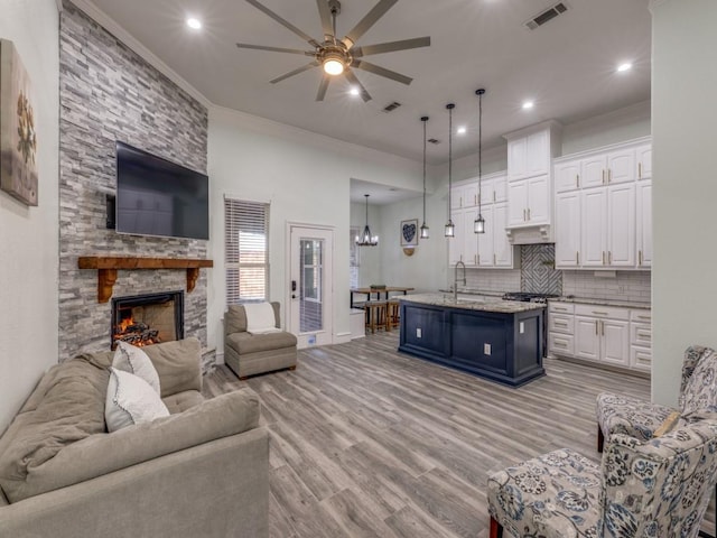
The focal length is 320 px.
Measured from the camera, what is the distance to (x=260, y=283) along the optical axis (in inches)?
200

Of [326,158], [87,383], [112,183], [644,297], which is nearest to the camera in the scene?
[87,383]

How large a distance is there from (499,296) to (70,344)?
595 centimetres

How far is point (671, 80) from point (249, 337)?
472cm

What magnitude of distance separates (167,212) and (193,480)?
3.06m

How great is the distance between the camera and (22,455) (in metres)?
1.04

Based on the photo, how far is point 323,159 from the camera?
5.72 metres

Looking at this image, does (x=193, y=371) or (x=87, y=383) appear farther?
(x=193, y=371)

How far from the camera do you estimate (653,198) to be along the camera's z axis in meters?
2.40

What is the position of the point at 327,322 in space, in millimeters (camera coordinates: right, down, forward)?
(-555, 959, 5773)

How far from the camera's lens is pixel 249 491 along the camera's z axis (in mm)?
1391

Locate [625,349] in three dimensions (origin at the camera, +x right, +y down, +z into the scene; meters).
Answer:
(3.48, 1.04, 4.18)

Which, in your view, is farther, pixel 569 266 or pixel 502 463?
pixel 569 266

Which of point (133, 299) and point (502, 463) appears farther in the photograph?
point (133, 299)

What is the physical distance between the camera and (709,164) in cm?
216

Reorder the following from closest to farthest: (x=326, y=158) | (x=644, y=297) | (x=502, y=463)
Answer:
(x=502, y=463) → (x=644, y=297) → (x=326, y=158)

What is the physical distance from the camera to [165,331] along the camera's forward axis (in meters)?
3.90

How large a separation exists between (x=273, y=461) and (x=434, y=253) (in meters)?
5.96

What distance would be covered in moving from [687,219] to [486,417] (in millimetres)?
2225

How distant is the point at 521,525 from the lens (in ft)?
4.42

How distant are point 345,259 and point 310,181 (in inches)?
60.6

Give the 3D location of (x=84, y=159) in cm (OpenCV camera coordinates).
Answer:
(-240, -96, 281)

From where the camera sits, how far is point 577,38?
313cm
